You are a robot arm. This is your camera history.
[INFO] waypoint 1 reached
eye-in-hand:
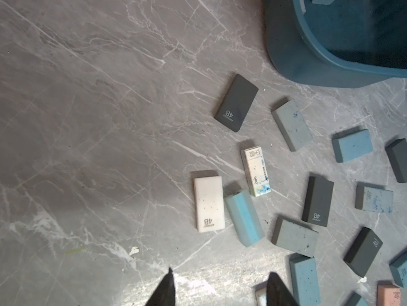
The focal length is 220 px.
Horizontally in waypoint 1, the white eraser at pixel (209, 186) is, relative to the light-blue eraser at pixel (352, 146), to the left.
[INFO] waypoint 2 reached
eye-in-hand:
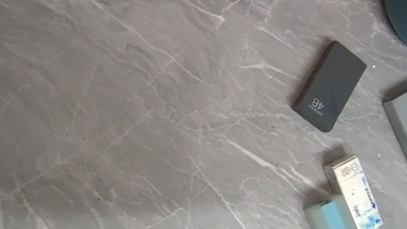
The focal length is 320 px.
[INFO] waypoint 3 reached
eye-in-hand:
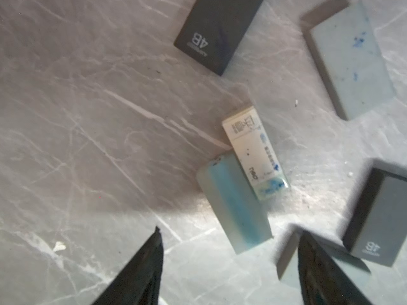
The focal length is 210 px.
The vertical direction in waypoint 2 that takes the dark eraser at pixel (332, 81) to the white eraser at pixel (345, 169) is down.
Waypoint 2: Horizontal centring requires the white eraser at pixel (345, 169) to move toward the left.
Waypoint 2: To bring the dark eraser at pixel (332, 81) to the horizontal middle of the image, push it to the left.
